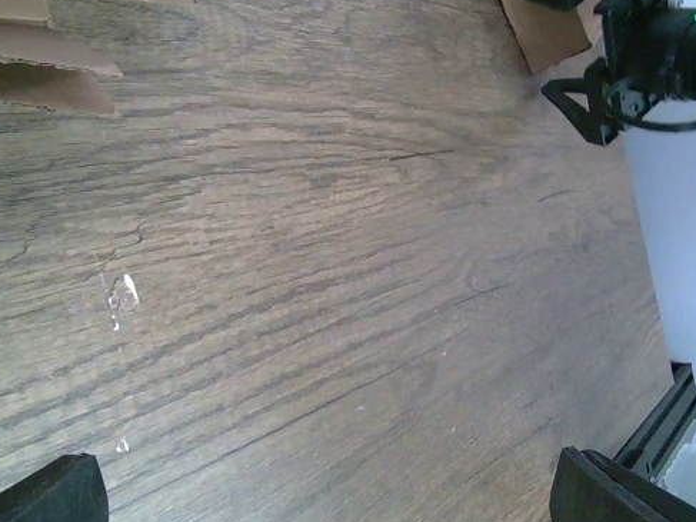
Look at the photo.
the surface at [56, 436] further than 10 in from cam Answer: nope
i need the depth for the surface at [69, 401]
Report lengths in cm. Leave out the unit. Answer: 20.3
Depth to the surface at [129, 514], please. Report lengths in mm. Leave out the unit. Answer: 211
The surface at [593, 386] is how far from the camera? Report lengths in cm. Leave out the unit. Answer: 51.6
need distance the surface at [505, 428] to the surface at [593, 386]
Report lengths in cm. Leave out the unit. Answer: 15.8
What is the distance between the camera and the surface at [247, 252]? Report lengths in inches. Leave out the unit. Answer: 10.6
